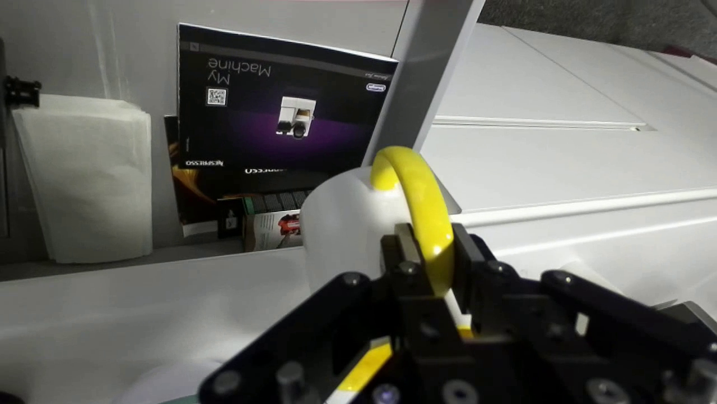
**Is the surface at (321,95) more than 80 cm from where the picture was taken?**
no

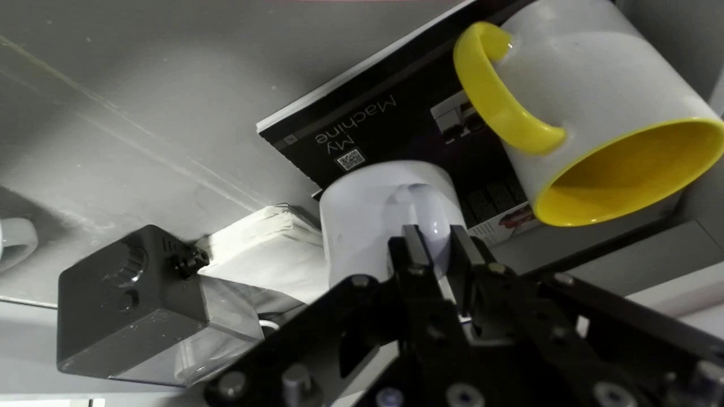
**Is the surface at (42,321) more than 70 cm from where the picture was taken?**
no

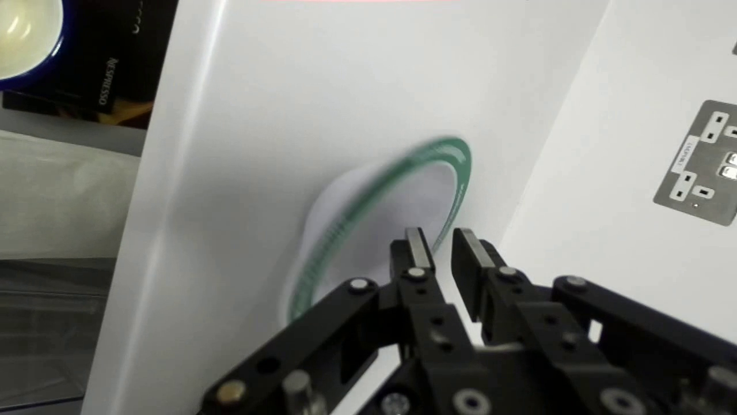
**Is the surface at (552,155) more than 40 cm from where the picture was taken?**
yes

